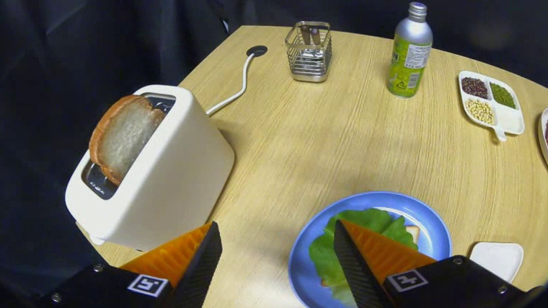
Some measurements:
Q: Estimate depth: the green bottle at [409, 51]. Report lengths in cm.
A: 28.5
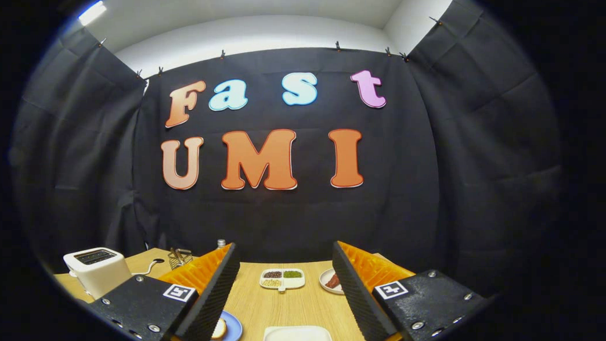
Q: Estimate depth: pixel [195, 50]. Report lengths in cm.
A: 114.5
